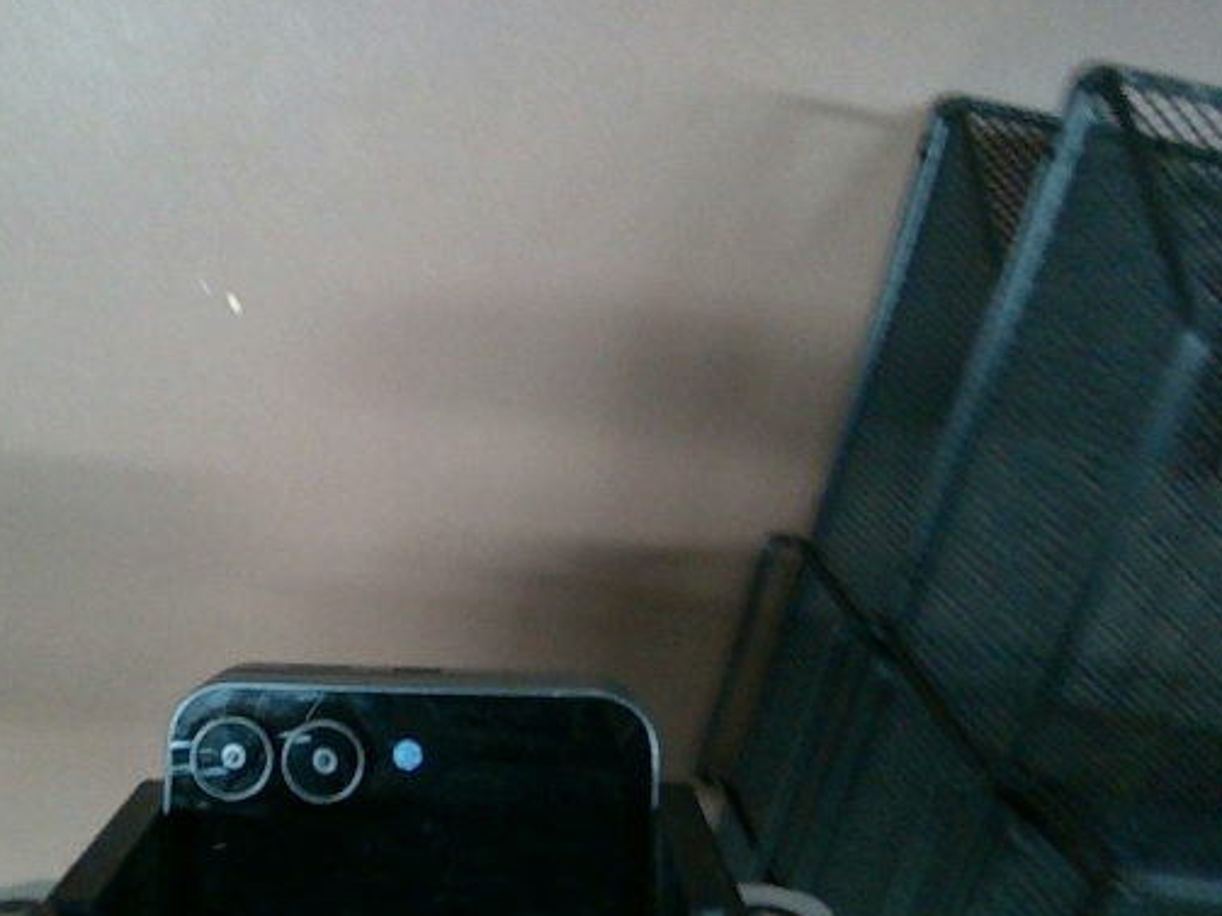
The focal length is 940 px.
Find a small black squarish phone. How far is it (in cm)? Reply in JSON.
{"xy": [406, 851], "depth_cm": 13.7}
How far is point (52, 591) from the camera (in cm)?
29.8
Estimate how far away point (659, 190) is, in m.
0.269
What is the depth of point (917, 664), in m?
0.221
